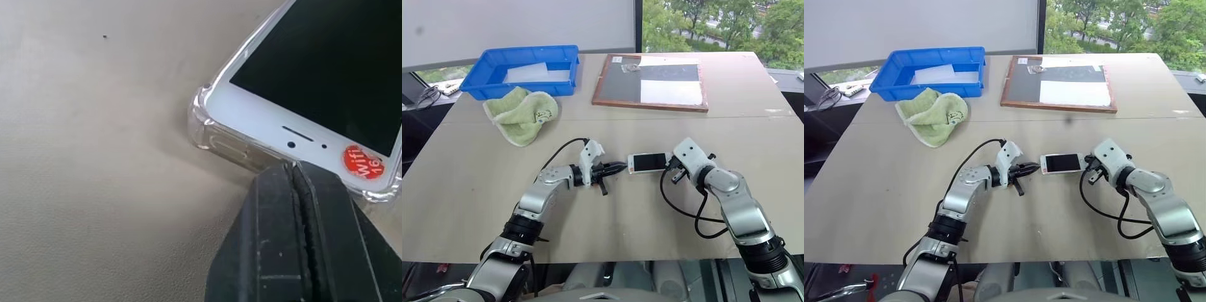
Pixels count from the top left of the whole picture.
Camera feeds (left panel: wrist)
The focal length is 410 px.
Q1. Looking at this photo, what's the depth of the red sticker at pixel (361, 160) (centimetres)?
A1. 10.8 centimetres

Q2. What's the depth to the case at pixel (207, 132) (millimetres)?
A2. 106 millimetres

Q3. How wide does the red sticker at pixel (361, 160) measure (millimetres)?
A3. 11 millimetres

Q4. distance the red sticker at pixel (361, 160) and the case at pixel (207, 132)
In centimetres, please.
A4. 4.1 centimetres

